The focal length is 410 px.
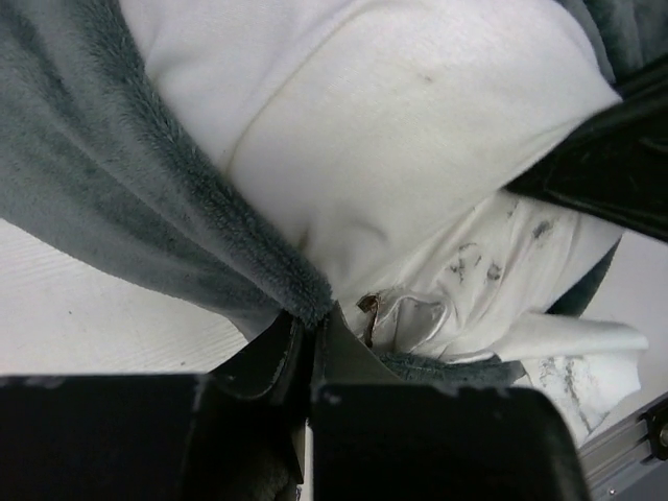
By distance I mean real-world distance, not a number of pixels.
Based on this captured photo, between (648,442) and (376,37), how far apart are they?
0.622 m

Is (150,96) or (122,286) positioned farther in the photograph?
(122,286)

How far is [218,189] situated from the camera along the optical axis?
12.2cm

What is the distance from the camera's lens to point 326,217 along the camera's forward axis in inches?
5.13

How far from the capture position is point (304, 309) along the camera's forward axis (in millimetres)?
119

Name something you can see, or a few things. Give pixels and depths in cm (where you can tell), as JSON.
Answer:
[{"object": "smooth white pillow", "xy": [418, 137], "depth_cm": 12.0}, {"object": "pillowcase", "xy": [126, 188]}]

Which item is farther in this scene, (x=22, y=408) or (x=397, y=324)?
(x=397, y=324)

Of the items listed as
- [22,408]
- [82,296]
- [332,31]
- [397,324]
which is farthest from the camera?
[82,296]

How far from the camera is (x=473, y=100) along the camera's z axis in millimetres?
117

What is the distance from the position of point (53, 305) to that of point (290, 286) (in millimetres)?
251

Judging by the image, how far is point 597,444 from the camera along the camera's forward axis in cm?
47.9

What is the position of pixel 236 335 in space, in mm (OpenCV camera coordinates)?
(-78, 65, 334)

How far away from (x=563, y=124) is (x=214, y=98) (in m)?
0.102

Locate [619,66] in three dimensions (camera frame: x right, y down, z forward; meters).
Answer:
(0.088, -0.058, 0.124)

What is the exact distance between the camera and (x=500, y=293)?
0.505 ft

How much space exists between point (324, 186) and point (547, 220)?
0.285ft

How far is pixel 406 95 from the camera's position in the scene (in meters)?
0.117

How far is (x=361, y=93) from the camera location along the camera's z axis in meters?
0.117
